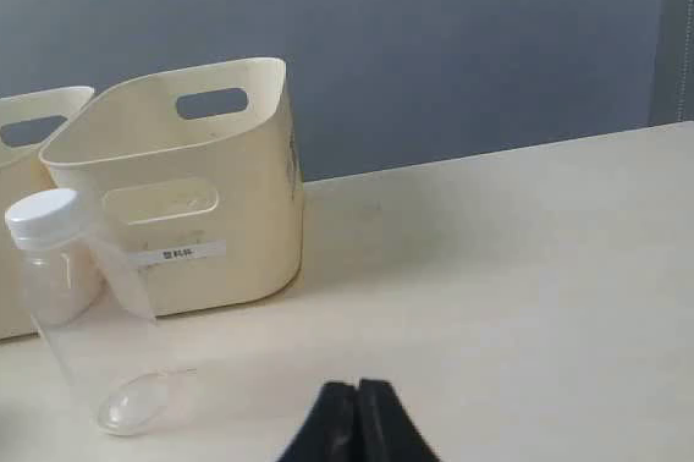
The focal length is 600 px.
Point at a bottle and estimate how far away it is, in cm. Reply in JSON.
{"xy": [84, 291], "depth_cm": 33.8}
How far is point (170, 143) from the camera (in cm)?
63.8
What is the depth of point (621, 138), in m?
0.65
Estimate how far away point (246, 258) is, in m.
0.46
